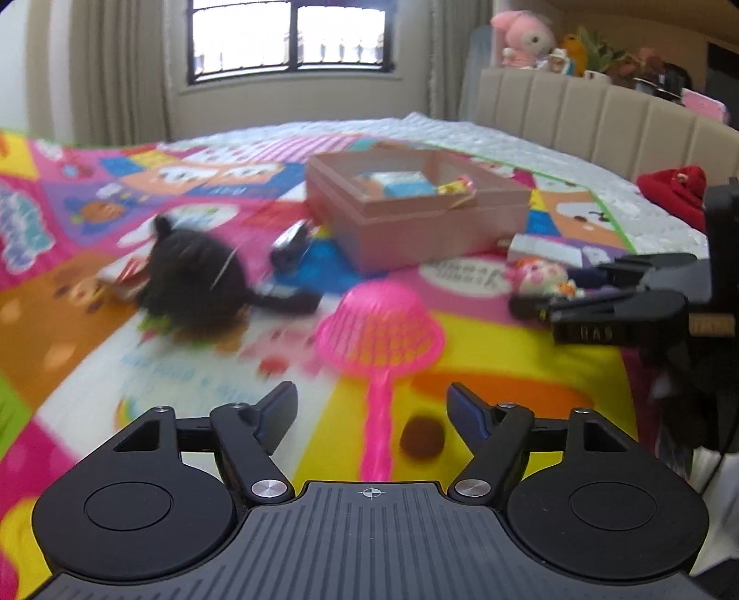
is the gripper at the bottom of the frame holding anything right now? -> No, its jaws are open and empty.
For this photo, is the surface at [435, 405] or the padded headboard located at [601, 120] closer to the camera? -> surface at [435, 405]
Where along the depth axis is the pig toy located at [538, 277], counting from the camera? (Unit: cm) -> 23.8
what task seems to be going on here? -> It looks like two grippers are picking up small items scattered around an open box, possibly to tidy them into it.
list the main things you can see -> Pink strainer-like item, black fuzzy object, open box, colourful mat, red cloth, plush toys, headboard, window, two grippers.
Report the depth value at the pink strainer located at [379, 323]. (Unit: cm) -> 19.4
